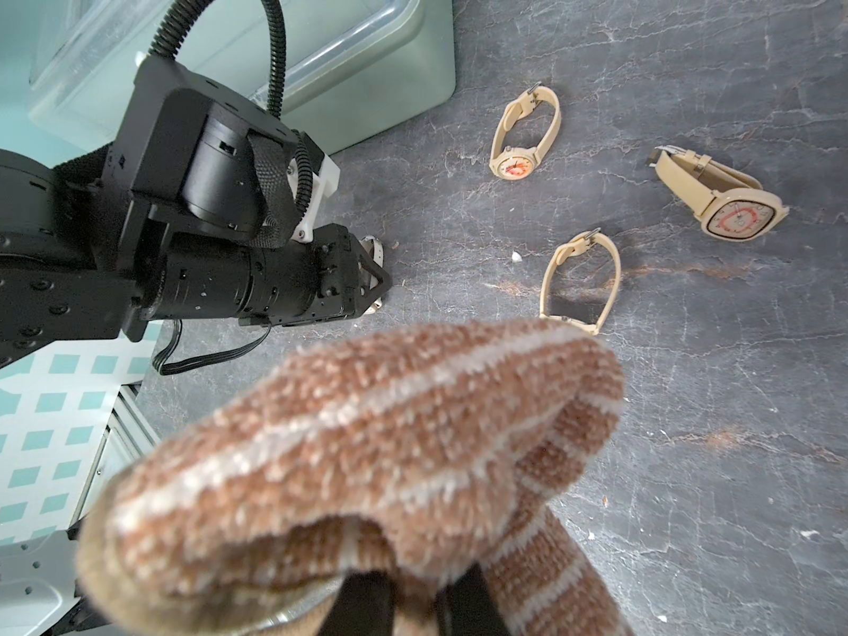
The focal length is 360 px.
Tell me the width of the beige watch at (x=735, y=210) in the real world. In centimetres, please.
around 4.0 centimetres
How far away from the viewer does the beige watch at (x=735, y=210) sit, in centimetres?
around 22.0 centimetres
